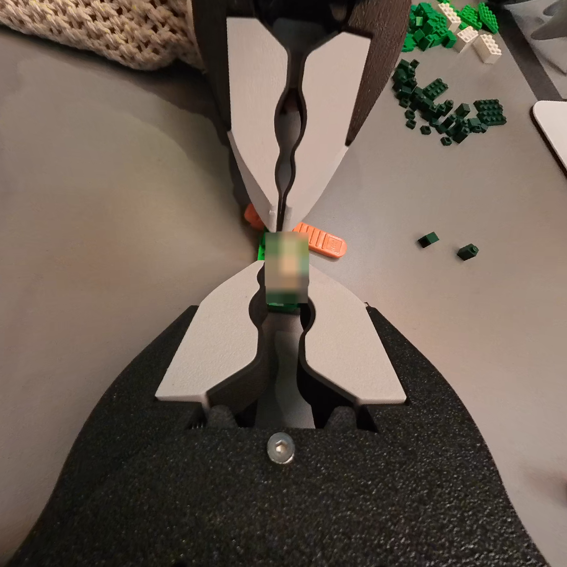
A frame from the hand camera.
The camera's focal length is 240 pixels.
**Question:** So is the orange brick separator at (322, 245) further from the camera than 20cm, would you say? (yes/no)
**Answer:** No

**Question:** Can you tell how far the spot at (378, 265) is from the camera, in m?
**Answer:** 0.174m

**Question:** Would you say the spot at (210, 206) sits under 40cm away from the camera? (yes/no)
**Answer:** Yes

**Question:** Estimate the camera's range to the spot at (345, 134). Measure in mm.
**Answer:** 115mm

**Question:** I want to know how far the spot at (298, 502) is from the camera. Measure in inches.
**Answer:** 1.7in

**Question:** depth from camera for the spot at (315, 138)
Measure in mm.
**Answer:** 116mm

